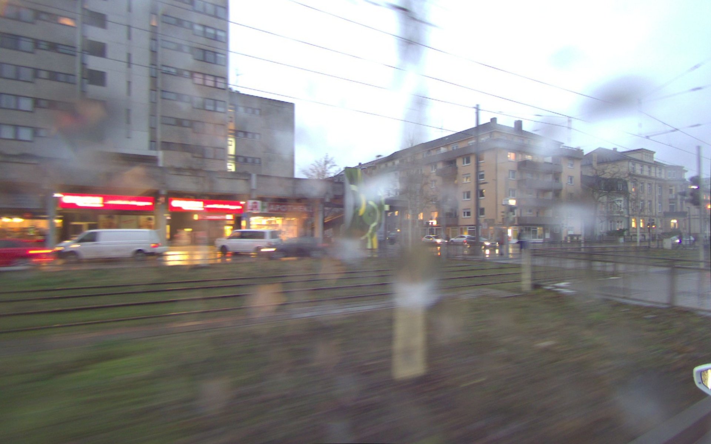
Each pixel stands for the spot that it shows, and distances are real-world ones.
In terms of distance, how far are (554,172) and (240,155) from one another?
5064 centimetres

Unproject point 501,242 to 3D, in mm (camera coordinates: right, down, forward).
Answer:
(9867, 1149, 25077)

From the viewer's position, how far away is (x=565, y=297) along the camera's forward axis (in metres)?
7.47

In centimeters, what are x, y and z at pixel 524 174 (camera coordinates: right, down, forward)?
(2641, -771, 5803)

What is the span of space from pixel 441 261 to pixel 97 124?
121ft

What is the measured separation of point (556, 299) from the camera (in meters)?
7.20

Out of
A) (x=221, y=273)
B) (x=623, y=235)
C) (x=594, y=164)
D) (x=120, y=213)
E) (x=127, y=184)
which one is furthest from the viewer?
(x=594, y=164)

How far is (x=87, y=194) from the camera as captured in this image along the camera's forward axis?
1100 inches

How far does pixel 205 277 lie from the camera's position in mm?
10600

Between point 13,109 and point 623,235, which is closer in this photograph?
point 13,109

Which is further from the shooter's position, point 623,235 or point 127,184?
point 623,235

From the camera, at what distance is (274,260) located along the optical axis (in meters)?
16.6

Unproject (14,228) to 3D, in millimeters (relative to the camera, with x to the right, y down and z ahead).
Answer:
(-33510, 326, 35606)

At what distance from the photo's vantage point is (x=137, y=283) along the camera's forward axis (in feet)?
31.1

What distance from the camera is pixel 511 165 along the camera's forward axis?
185ft

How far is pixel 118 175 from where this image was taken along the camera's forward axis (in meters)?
27.7

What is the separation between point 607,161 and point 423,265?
270ft

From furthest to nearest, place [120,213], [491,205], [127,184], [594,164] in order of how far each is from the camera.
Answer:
1. [594,164]
2. [491,205]
3. [120,213]
4. [127,184]

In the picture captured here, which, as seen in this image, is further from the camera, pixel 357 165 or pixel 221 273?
pixel 357 165

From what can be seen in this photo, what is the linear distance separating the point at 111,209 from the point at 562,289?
37.1m

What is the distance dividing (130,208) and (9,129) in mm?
13778

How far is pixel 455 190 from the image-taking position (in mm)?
61516

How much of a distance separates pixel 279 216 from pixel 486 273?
32.4m
